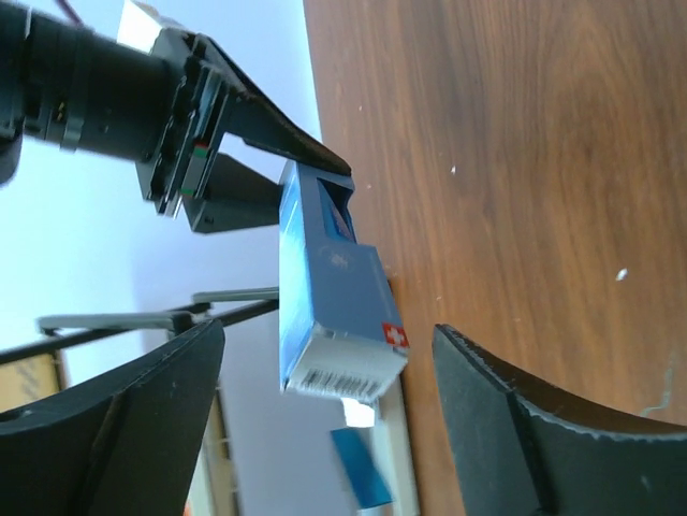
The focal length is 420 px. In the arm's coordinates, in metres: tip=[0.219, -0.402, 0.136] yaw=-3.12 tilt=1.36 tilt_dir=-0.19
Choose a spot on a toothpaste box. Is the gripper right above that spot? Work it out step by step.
Toothpaste box: pixel (341, 335)
Going straight down, the gripper lands at: (379, 322)
Gap right in the picture ≈ 0.013 m, ignoring height (the point only appears left of the landing spot because of the viewpoint)
Gap up in the picture ≈ 0.011 m, ignoring height (the point only appears below the landing spot because of the viewpoint)
Picture right, in the arm's axes = (cos(yaw), sin(yaw)) = (cos(-3.12), sin(-3.12)) = (-1.000, -0.022)
Picture up, in the arm's axes = (-sin(yaw), cos(yaw)) = (0.022, -1.000)
Move = gap right · picture right + gap up · picture up = 0.013 · (-1.000, -0.022) + 0.011 · (0.022, -1.000) = (-0.013, -0.011) m
Target = tip + move = (0.219, -0.402) + (-0.013, -0.011) = (0.206, -0.413) m
Length of the move = √((-0.013)² + (-0.011)²) = 0.017 m
Lined up (within 0.02 m)? 0.017 < 0.02, so yes
